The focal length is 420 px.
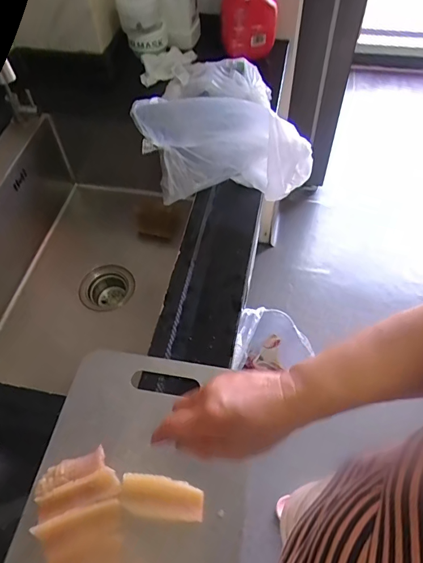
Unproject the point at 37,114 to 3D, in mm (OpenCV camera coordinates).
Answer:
(-330, -318, 795)

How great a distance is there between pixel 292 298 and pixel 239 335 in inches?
32.61

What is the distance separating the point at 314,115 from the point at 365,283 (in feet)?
2.12

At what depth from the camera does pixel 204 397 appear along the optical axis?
348 mm

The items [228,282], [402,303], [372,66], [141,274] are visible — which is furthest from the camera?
[372,66]

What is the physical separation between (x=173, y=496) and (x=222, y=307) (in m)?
0.25

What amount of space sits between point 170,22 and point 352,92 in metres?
1.27

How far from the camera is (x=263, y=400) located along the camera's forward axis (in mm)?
342

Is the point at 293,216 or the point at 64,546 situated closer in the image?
the point at 64,546

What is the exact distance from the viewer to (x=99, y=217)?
95.4 cm

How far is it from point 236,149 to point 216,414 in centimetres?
45.7

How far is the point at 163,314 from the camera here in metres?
0.58

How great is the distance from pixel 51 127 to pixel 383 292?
110.8cm

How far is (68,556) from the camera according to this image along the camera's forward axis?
418 millimetres

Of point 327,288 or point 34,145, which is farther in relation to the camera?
point 327,288

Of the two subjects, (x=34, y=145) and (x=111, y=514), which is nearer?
(x=111, y=514)

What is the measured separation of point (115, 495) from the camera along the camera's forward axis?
44.9cm

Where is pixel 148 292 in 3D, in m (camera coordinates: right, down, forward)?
(-0.125, 0.022, 0.829)

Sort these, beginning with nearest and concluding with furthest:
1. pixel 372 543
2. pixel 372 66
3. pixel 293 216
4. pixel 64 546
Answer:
pixel 372 543, pixel 64 546, pixel 293 216, pixel 372 66

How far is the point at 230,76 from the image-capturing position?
743 millimetres

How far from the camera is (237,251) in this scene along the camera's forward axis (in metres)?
0.63

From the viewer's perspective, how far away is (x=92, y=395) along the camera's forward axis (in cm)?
51.0

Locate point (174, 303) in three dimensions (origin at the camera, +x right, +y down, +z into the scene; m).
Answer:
(-0.053, 0.031, 0.593)
